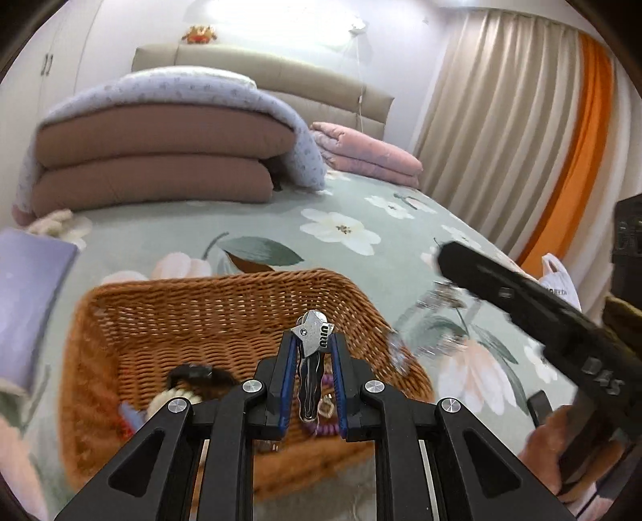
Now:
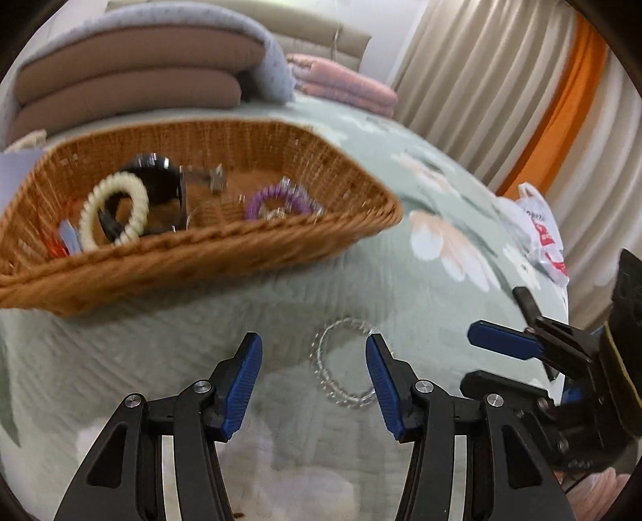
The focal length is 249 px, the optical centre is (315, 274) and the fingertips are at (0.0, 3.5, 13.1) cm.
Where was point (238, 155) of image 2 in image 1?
[281, 311]
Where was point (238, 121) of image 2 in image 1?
[280, 278]
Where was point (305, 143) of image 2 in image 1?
[346, 299]
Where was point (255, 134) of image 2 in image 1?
[297, 290]
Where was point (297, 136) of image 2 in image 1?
[338, 289]
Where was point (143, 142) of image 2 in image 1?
[182, 301]
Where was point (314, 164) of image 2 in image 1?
[355, 325]
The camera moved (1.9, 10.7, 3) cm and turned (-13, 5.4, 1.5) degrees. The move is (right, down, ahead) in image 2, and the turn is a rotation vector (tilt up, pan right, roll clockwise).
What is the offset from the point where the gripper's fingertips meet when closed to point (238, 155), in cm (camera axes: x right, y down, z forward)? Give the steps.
Same point in image 1: (281, 311)
Lens distortion: too large to triangulate
Estimated depth ≈ 23.2 cm
Right of the camera ≈ -8.1 cm
Down from the camera ≈ -12.6 cm
From the fingertips = (right, down, depth) - fingertips = (-8.1, -12.6, 23.2) - (0.0, 3.5, 13.1) = (-8.1, -16.1, 10.1) cm
Between the fingers? no
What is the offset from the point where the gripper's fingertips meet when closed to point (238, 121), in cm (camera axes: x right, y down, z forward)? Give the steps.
Same point in image 1: (280, 278)
Lens distortion: too large to triangulate
Estimated depth ≈ 21.0 cm
Right of the camera ≈ -7.9 cm
Down from the camera ≈ -15.6 cm
From the fingertips = (right, down, depth) - fingertips = (-7.9, -15.6, 21.0) - (0.0, 3.5, 13.1) = (-7.9, -19.1, 7.9) cm
Between the fingers? no
